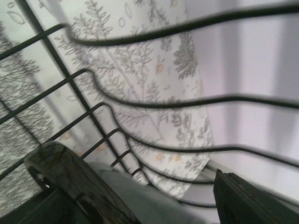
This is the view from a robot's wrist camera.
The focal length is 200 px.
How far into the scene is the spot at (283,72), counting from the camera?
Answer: about 18.4 centimeters
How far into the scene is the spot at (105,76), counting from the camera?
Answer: about 16.4 centimeters
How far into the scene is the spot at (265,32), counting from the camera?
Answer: about 17.5 centimeters
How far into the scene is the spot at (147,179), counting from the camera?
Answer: about 24.1 centimeters
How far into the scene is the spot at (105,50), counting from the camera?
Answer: about 15.9 centimeters
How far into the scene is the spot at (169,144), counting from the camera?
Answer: about 25.3 centimeters
